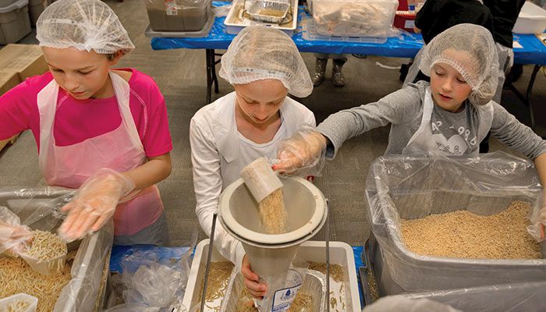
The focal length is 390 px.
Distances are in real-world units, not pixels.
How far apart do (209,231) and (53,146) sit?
0.58m

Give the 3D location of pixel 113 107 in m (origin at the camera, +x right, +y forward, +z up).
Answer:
(-0.51, 1.25, 0.16)

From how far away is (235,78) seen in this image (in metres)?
1.06

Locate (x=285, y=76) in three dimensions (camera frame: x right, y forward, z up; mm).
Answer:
(32, 1050, 215)

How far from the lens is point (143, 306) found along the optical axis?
1056 millimetres

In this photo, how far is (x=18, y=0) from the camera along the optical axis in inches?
157

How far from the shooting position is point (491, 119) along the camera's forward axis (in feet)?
4.47

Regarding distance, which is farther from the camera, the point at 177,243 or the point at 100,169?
the point at 177,243

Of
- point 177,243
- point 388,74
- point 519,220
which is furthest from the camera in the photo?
point 388,74

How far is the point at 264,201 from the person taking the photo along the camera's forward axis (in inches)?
33.4

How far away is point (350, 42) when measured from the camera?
254 cm

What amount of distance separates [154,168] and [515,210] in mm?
1151

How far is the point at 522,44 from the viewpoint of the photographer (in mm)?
2570

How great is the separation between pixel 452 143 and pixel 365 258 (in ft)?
1.78

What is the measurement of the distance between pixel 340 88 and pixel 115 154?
9.23 feet

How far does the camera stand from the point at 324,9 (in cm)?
251

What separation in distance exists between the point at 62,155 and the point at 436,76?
1.25m

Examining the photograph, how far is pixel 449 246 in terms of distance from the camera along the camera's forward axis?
3.65ft

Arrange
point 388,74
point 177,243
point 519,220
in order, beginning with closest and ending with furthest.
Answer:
point 519,220, point 177,243, point 388,74

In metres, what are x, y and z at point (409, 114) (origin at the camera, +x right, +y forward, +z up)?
(0.48, 1.37, 0.15)

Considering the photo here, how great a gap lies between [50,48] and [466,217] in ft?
4.32

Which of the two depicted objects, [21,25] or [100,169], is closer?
[100,169]
